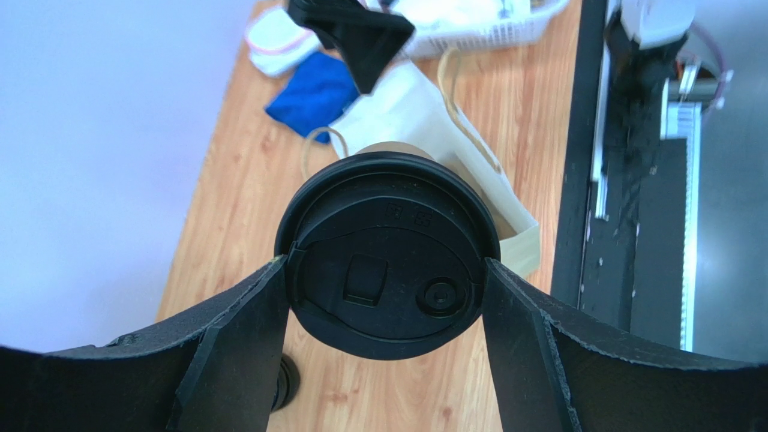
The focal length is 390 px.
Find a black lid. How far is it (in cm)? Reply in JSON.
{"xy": [388, 254], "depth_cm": 13.7}
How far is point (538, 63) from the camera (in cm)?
64.6
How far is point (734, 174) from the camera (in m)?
0.51
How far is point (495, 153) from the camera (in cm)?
62.8
